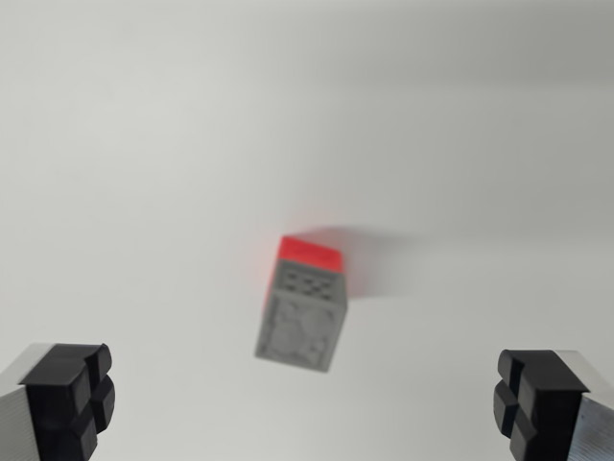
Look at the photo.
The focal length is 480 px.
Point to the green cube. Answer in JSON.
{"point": null}
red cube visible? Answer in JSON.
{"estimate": true}
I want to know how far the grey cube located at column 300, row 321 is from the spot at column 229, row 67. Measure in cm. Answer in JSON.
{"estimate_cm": 20.0}
